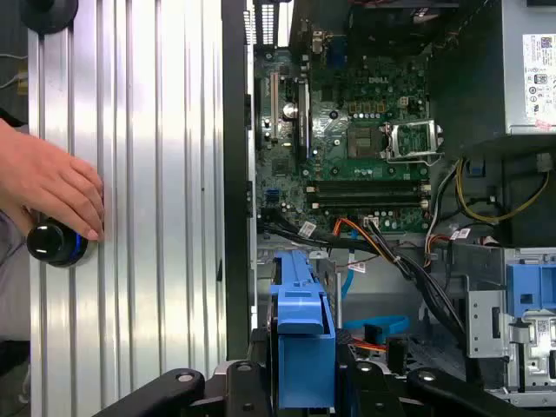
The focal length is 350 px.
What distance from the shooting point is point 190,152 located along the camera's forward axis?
467mm

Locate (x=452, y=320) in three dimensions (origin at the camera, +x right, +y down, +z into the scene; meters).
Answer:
(0.177, 0.108, 0.344)

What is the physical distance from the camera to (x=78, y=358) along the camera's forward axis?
46.0 cm

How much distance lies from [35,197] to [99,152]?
0.333 ft

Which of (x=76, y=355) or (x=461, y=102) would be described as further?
(x=76, y=355)

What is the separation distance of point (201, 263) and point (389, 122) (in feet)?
1.026

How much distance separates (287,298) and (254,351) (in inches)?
1.01

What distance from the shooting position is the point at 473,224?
44.7 centimetres

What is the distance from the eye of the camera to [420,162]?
1.486 ft

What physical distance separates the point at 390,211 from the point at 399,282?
10.3 centimetres

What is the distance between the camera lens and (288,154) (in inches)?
17.79

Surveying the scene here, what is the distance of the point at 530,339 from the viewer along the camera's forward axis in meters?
0.305

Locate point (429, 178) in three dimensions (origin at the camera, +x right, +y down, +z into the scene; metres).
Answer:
(0.205, -0.045, 0.457)

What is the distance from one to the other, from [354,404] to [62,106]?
521 mm

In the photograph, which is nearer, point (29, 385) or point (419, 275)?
point (419, 275)

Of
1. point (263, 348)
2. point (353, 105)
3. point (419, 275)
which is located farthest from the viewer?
point (353, 105)

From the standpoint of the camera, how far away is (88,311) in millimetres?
462

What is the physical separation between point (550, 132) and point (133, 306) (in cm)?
51.2

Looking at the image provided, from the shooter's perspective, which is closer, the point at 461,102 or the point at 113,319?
the point at 461,102

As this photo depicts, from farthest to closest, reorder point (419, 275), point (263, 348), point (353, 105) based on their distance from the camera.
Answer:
point (353, 105) → point (419, 275) → point (263, 348)

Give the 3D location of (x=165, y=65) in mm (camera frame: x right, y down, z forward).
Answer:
(-151, -201, 469)

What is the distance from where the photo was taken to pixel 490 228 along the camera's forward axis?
0.444m

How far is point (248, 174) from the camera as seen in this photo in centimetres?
29.9
